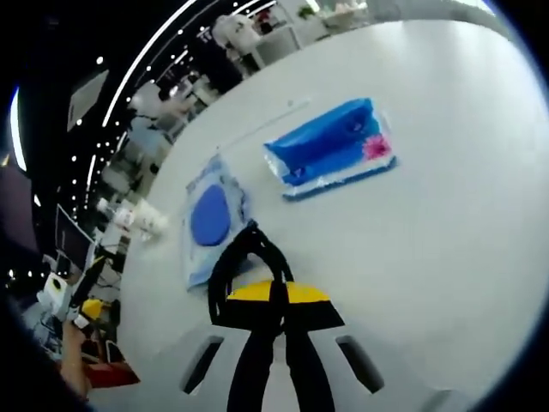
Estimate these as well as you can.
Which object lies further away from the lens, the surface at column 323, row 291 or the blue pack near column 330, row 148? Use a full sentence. Given the surface at column 323, row 291 and the blue pack near column 330, row 148, the farther one from the lens is the blue pack near column 330, row 148.
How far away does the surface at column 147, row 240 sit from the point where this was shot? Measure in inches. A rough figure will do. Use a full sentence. The surface at column 147, row 240 lies at roughly 16 in from the camera.
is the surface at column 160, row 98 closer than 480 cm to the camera Yes.
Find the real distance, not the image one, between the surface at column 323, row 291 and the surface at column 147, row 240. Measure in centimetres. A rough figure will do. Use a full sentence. The 3D distance between the surface at column 323, row 291 and the surface at column 147, row 240 comes to 49 cm.
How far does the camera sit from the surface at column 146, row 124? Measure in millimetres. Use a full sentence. From where the picture was taken, the surface at column 146, row 124 is about 2008 mm away.
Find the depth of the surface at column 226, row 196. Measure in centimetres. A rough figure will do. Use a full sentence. Looking through the camera, the surface at column 226, row 196 is about 26 cm away.
